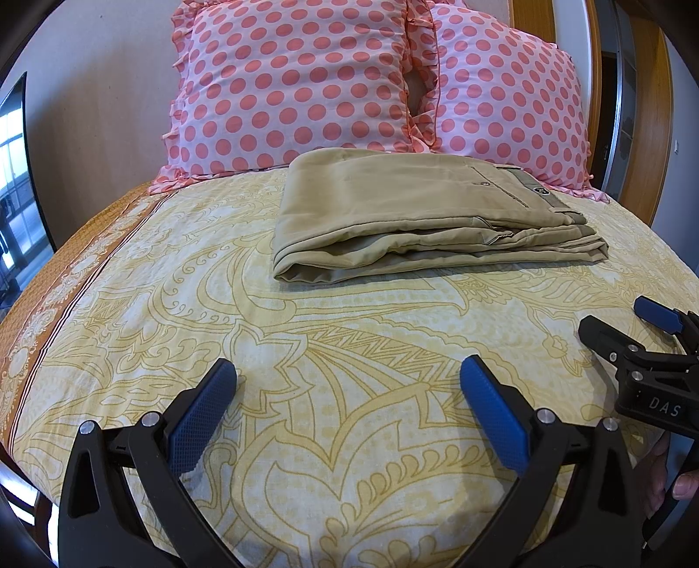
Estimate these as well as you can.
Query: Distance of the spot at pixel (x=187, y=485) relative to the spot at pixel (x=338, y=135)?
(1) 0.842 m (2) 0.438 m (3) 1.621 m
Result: 2
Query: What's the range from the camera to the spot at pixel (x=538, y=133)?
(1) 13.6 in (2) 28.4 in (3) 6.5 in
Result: 1
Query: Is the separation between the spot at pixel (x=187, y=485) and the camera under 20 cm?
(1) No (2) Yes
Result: 2
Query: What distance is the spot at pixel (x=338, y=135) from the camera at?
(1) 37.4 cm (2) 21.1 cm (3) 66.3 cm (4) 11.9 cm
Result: 1
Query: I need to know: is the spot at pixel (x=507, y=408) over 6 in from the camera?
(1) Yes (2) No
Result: 2
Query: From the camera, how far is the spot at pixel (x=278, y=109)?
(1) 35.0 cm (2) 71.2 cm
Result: 1
